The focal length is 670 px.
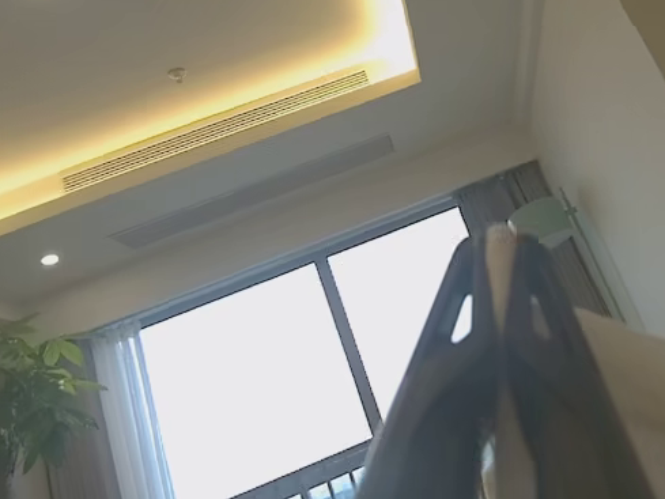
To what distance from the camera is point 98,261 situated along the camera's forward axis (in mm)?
4006

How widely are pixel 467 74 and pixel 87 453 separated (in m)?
2.784

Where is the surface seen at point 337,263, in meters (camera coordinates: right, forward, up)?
(0.051, 4.147, -0.078)

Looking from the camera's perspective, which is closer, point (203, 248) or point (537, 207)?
point (537, 207)

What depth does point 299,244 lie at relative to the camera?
393.2 cm

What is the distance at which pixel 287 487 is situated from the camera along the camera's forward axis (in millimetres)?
3912

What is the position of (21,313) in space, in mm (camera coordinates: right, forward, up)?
(-1669, 4185, -338)

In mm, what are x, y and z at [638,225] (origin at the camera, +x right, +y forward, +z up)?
(1190, 2436, 89)

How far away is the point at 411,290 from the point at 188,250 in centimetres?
127.9

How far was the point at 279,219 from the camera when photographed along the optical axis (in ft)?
13.094

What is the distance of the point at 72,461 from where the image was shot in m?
3.910

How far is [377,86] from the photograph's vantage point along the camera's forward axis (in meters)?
3.091

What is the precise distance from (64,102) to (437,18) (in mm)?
1579

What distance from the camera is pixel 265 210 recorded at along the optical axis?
3.986 m

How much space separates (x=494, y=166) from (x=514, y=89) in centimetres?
50.2

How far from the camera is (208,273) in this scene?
401.1 centimetres

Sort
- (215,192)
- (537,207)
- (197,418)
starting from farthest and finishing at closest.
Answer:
(197,418), (215,192), (537,207)

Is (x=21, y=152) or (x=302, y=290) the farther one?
(x=302, y=290)

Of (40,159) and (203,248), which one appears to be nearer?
(40,159)

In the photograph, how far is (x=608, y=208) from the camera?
2.762 m

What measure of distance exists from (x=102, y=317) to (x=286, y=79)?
176.2cm

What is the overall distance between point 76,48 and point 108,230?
1171 mm

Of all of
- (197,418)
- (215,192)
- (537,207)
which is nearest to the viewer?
(537,207)
